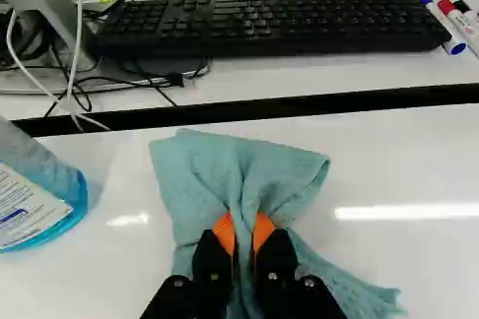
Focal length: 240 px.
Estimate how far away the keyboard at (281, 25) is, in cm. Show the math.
Physical span ~ 42.7 cm
Edges: (98, 31), (439, 21)
Apparent span = sqrt((439 - 98)**2 + (31 - 21)**2) = 341 px
Depth = focal length * physical span / apparent span = 240 * 42.7 / 341 = 30.1 cm
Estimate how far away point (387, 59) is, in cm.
29.1
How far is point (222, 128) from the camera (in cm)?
26.9
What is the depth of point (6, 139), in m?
0.15
